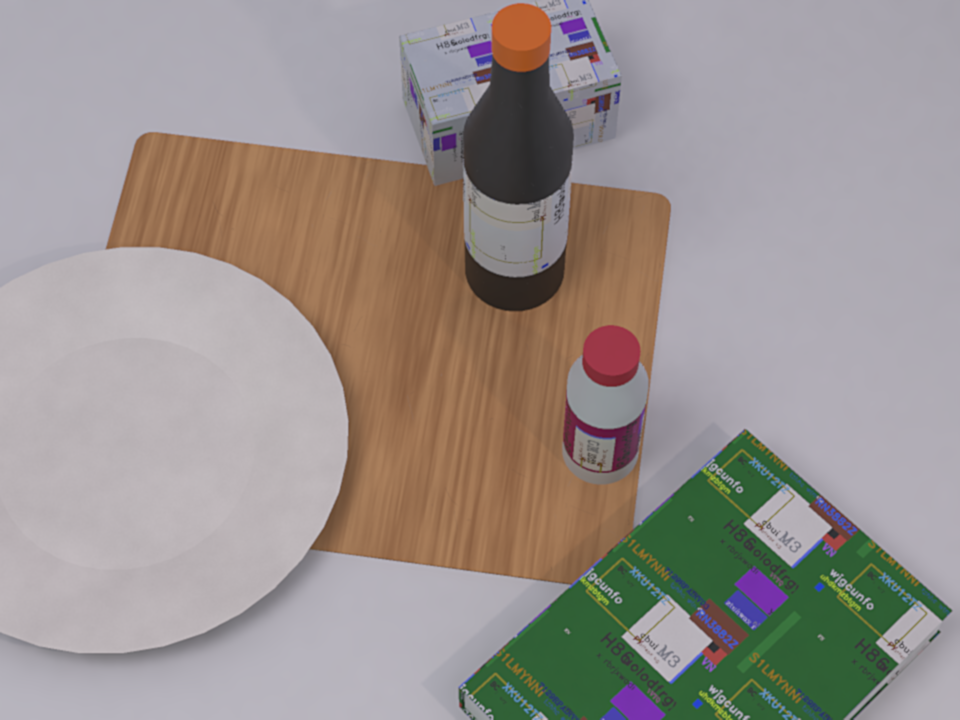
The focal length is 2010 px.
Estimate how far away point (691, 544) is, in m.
1.088
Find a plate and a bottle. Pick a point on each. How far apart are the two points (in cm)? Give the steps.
Plate: at (156, 447), depth: about 114.6 cm
Bottle: at (517, 170), depth: about 106.9 cm
Offset across the image: about 25.3 cm
Depth offset = 114.6 - 106.9 = 7.7 cm
Straight-line distance = sqrt(offset across the image^2 + depth offset^2) = sqrt(25.3^2 + 7.7^2) = 26.4 cm
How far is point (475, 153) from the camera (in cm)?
107.6
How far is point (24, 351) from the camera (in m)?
1.171
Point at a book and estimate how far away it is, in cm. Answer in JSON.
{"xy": [720, 613], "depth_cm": 106.9}
